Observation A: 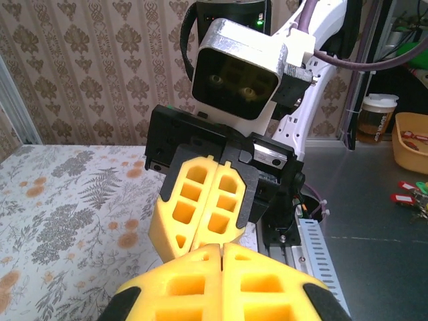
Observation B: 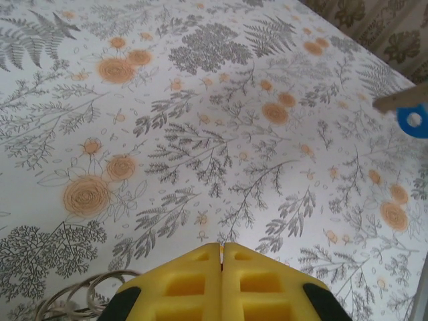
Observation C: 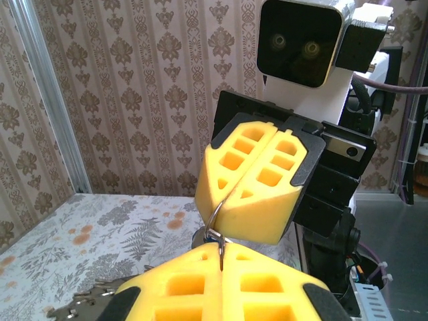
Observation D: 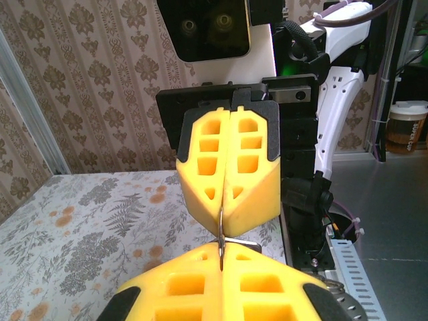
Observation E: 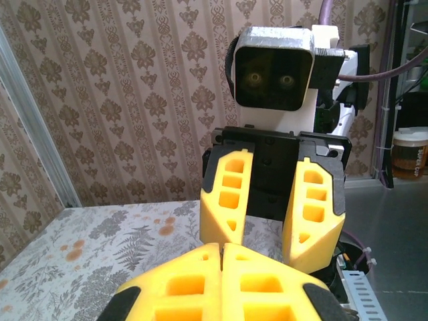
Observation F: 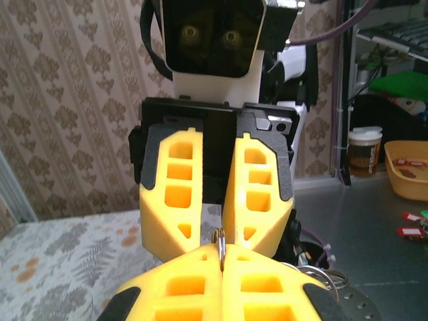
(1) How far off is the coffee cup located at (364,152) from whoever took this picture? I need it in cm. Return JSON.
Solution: {"answer_cm": 73.0}
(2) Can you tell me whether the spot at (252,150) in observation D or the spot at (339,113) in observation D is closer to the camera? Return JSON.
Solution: {"answer": "spot at (252,150) in observation D"}
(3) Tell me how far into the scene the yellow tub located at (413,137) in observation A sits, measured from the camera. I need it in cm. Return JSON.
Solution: {"answer_cm": 76.5}
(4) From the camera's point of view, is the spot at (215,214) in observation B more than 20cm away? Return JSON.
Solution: {"answer": true}
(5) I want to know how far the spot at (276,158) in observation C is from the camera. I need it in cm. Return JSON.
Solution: {"answer_cm": 12.8}
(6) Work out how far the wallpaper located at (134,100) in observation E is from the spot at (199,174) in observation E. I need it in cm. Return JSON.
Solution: {"answer_cm": 29.6}
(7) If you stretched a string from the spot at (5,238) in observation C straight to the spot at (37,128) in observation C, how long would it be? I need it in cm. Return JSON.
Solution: {"answer_cm": 31.6}
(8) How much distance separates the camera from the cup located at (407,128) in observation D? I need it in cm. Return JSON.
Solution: {"answer_cm": 68.3}
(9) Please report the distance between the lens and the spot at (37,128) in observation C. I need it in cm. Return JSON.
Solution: {"answer_cm": 77.5}
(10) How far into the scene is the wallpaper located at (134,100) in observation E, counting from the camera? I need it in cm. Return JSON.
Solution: {"answer_cm": 75.1}
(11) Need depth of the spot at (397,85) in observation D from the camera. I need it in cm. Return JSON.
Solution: {"answer_cm": 64.7}
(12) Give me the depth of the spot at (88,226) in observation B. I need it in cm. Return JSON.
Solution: {"answer_cm": 22.8}
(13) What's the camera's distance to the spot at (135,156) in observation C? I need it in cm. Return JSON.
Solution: {"answer_cm": 85.8}
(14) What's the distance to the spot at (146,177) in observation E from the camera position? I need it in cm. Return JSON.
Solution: {"answer_cm": 86.7}
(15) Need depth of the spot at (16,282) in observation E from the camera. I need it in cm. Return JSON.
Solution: {"answer_cm": 60.4}
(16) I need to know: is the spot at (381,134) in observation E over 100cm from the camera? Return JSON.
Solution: {"answer": false}
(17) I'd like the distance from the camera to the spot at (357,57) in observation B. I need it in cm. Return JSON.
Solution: {"answer_cm": 52.3}
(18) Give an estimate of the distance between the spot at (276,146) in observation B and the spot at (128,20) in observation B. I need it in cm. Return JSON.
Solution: {"answer_cm": 29.1}
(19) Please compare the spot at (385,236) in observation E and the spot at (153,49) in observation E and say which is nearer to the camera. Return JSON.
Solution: {"answer": "spot at (385,236) in observation E"}
